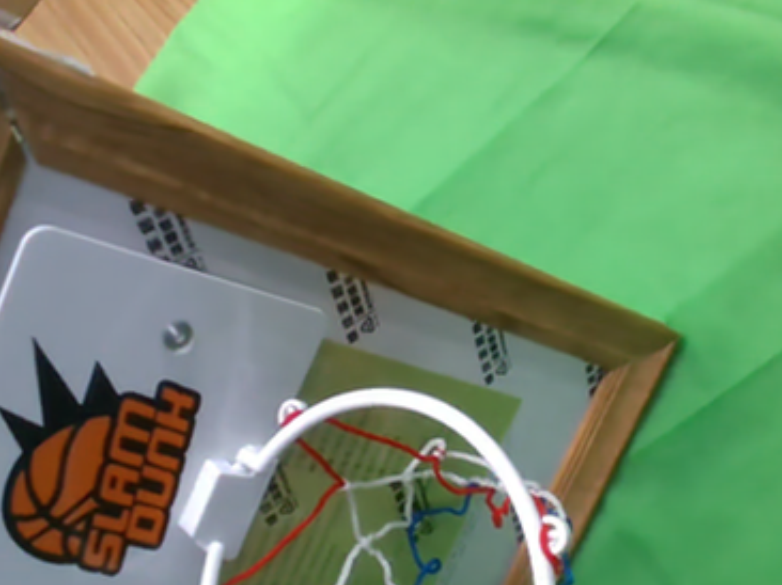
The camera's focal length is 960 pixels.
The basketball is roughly 2.5 centimetres across.
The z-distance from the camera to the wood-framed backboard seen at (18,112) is 27.5 centimetres.
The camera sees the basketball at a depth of 32.7 centimetres.
